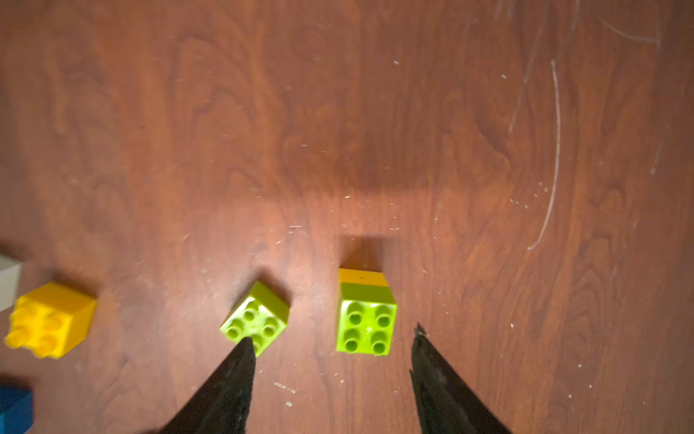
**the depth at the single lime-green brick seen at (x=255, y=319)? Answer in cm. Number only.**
15.1

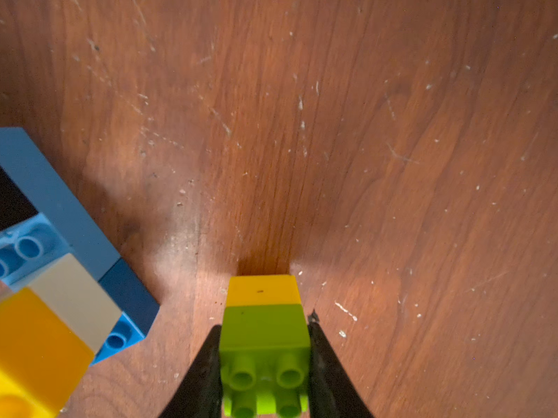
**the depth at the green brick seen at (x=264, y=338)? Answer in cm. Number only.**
7.7

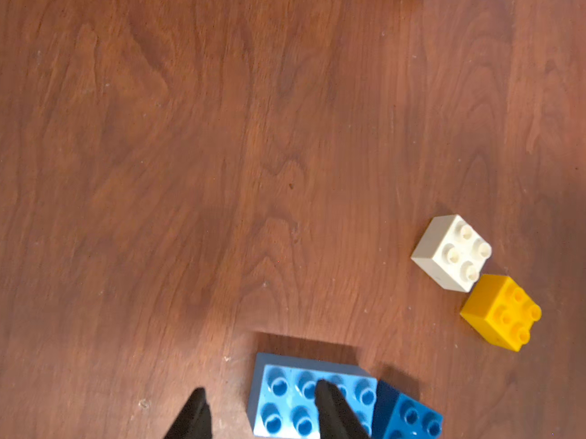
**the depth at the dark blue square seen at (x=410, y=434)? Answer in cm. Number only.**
16.9

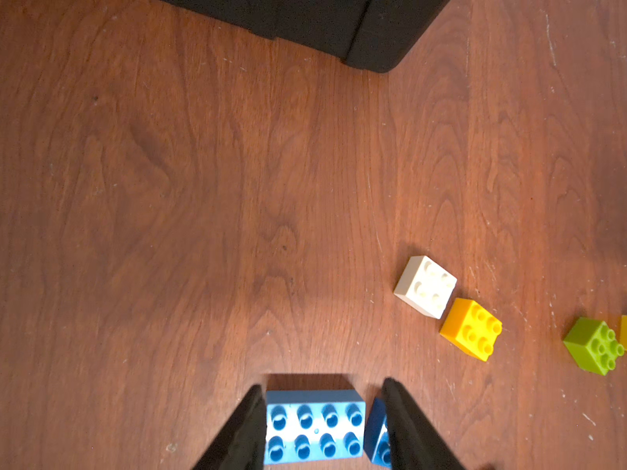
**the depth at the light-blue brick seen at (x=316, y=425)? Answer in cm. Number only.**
15.8

